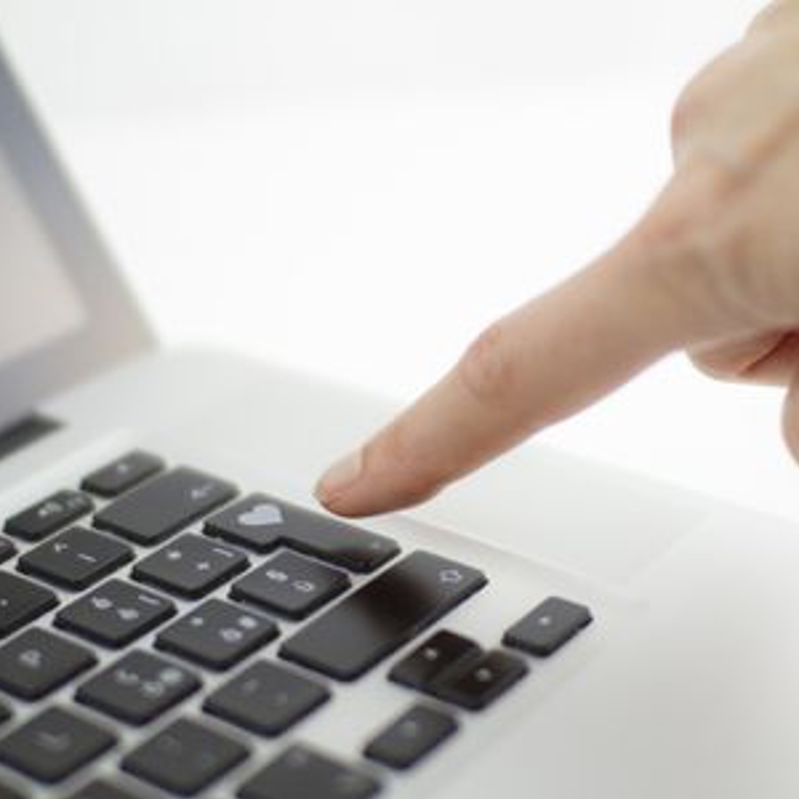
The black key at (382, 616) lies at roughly 39.2 cm from the camera.
